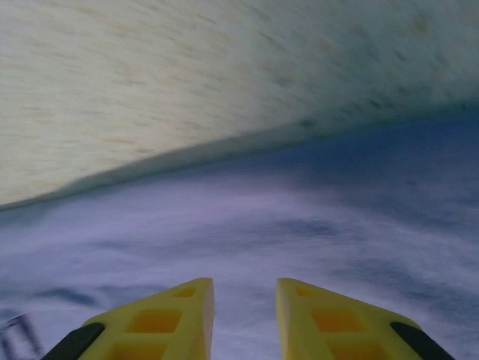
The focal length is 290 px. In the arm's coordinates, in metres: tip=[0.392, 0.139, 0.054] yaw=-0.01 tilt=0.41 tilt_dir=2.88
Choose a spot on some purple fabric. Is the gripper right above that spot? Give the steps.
Purple fabric: at (247, 233)
Going straight down, the gripper lands at: (279, 233)
Gap right in the image ≈ -0.016 m
Gap up in the image ≈ -0.003 m
Image right, in the arm's axes = (cos(yaw), sin(yaw)) = (cos(-0.01), sin(-0.01)) = (1.000, -0.010)
Image up, in the arm's axes = (-sin(yaw), cos(yaw)) = (0.010, 1.000)
Move = gap right · image right + gap up · image up = -0.016 · (1.000, -0.010) + (-0.003) · (0.010, 1.000) = (-0.016, -0.003) m
Target = tip + move = (0.392, 0.139) + (-0.016, -0.003) = (0.376, 0.136) m
Length of the move = √((-0.016)² + (-0.003)²) = 0.016 m
Lined up (within 0.02 m)? 0.016 < 0.02, so yes
